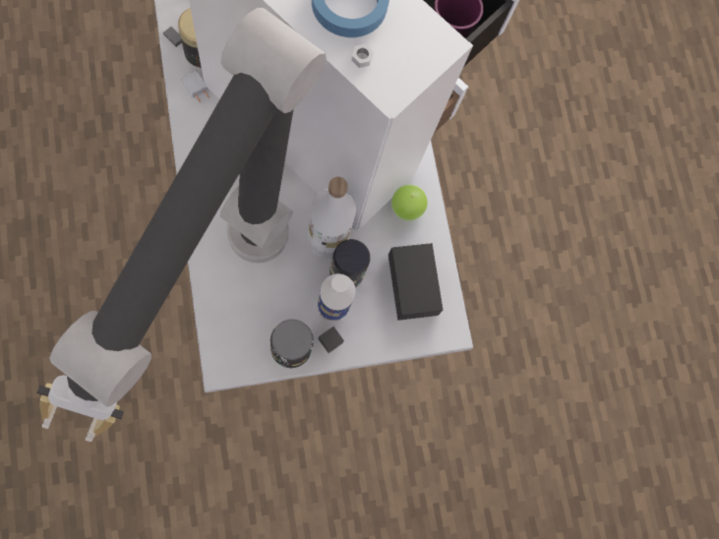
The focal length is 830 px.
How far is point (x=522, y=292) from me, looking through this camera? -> 2.56 metres
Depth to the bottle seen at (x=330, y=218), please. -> 1.38 metres
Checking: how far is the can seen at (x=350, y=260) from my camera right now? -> 1.46 metres
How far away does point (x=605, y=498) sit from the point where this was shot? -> 2.43 metres
